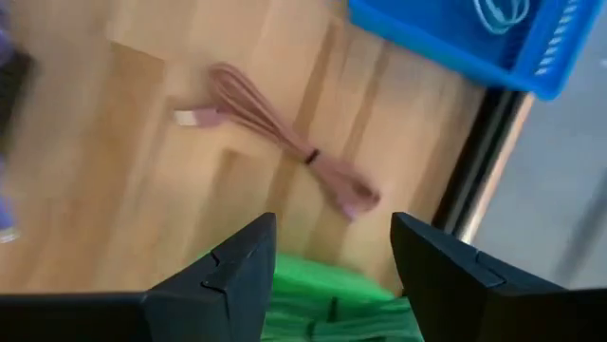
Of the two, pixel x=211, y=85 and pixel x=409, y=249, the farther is pixel x=211, y=85.
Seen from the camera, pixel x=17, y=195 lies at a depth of 0.217 meters.
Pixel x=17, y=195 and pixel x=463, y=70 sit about 0.341 meters from each other.
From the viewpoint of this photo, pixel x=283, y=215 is 0.251 meters away.
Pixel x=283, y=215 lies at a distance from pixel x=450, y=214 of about 0.142 meters.
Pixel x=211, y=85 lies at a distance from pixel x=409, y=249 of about 0.188 meters.
